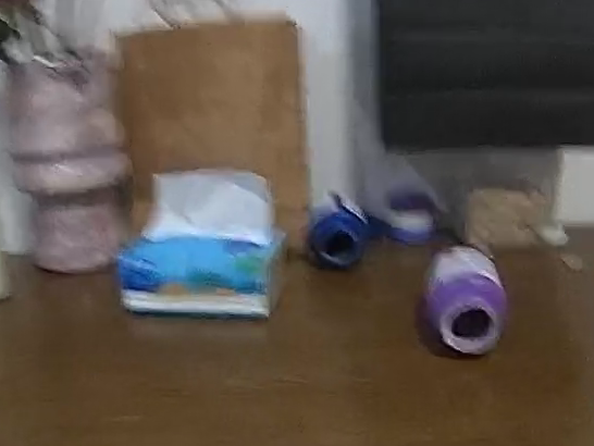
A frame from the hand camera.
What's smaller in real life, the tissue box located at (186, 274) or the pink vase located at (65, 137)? the tissue box
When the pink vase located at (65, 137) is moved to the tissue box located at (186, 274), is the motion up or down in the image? down
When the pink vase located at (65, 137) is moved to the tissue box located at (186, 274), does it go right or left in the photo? right
